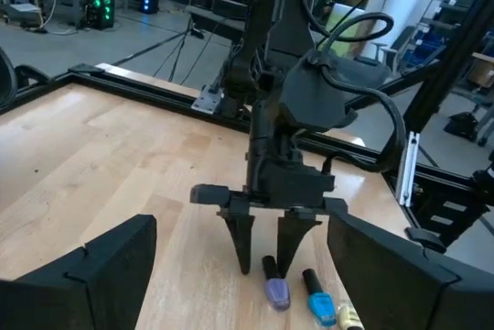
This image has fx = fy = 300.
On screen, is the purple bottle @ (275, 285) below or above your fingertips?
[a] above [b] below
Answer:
[b] below
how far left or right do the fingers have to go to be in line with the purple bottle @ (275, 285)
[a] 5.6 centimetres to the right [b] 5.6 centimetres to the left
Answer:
[a] 5.6 centimetres to the right
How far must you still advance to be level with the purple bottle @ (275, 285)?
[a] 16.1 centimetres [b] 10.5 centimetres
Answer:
[a] 16.1 centimetres
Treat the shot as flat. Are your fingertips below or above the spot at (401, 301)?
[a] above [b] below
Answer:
[a] above
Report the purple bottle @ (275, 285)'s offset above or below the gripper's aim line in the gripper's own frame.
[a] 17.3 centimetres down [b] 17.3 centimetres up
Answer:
[a] 17.3 centimetres down
